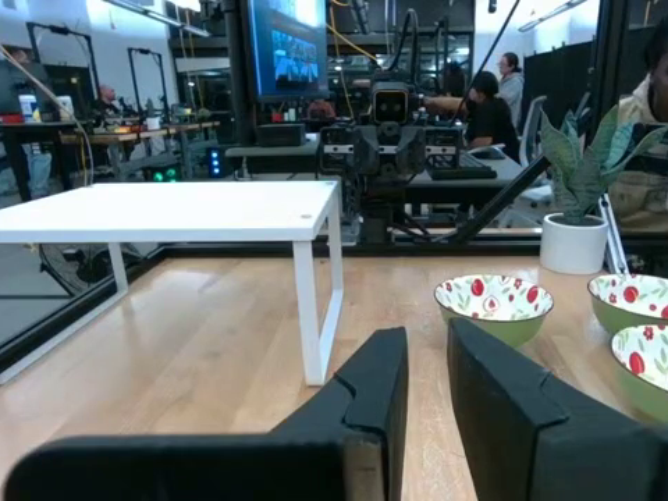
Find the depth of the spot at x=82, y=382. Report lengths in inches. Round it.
18 in
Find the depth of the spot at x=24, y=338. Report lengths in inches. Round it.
20 in
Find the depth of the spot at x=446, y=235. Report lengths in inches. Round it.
30 in
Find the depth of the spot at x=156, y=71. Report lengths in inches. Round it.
200 in
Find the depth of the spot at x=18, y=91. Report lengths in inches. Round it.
147 in
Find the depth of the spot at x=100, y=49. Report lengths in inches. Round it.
186 in
